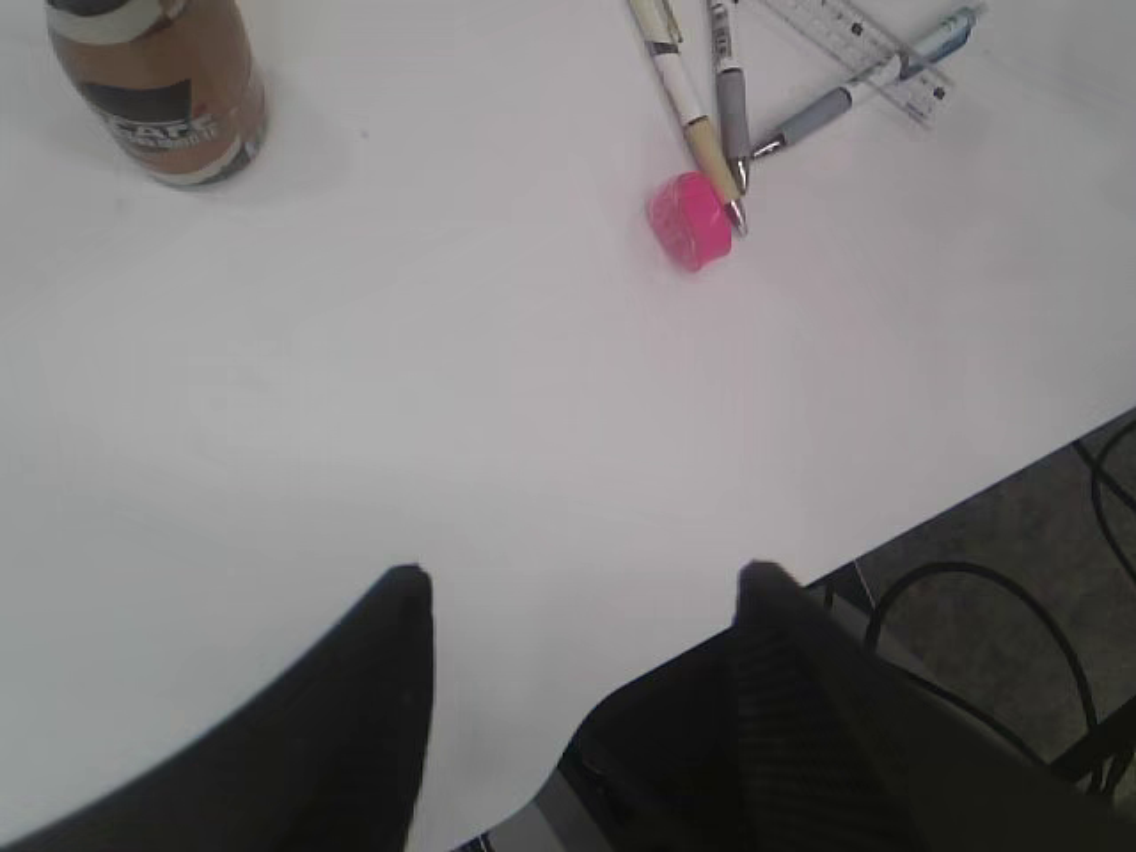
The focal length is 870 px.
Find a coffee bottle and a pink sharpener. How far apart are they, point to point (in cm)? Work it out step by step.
Coffee bottle: at (164, 70), depth: about 26.1 cm
Pink sharpener: at (684, 212), depth: about 35.8 cm
Gap in the image plane: about 16.9 cm
Depth gap = 35.8 - 26.1 = 9.7 cm
Straight-line distance = sqrt(gap in the image plane^2 + depth gap^2) = sqrt(16.9^2 + 9.7^2) = 19.5 cm
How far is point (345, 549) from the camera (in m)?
0.350
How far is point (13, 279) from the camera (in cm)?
33.2
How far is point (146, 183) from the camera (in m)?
0.345
